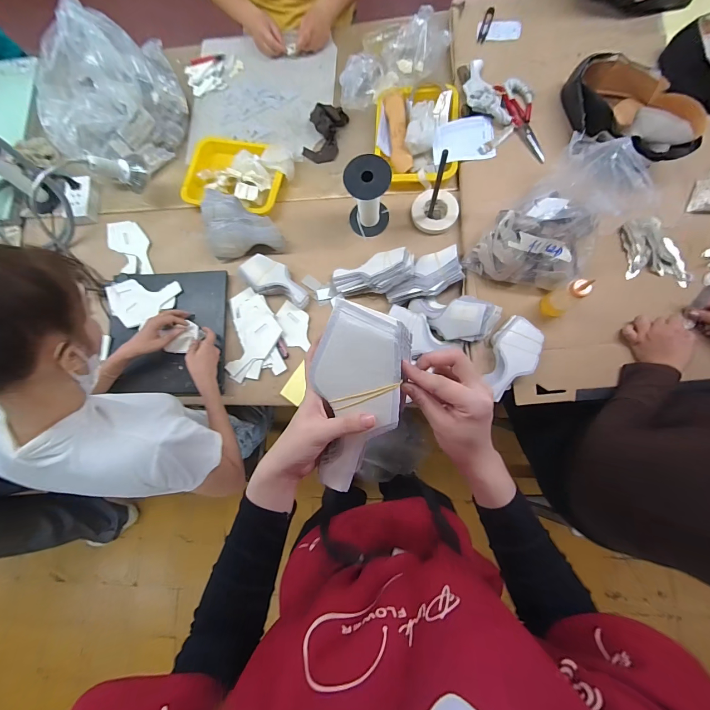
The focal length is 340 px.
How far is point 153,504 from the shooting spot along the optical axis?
1440mm

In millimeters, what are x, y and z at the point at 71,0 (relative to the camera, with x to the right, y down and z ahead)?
(-628, -782, 739)

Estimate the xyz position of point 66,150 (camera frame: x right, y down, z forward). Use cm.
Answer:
(-74.2, -52.4, 85.0)

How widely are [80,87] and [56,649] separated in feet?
7.17

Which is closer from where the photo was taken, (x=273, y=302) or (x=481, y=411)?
(x=481, y=411)

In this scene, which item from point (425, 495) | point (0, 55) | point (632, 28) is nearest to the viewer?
point (425, 495)

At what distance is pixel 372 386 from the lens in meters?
0.32

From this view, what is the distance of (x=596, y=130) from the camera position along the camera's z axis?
2.463 ft

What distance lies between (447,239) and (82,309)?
74.2cm

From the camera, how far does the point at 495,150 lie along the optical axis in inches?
32.31

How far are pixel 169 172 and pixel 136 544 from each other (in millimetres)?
1465

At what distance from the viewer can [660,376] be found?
669 mm

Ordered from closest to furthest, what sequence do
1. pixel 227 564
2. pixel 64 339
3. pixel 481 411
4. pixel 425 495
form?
pixel 481 411 → pixel 227 564 → pixel 64 339 → pixel 425 495

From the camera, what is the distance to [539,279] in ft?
2.46

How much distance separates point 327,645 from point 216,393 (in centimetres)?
57.1

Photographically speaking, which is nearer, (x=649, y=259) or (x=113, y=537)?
(x=649, y=259)

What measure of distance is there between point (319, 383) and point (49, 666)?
87.08 inches

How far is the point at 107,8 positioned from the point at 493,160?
1829 millimetres

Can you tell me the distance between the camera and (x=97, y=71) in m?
0.76

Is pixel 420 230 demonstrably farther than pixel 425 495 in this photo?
Yes

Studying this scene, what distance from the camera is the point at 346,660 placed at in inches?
9.54

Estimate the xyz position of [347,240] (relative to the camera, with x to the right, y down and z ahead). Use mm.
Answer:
(-19, -287, 850)

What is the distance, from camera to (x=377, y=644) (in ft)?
0.83
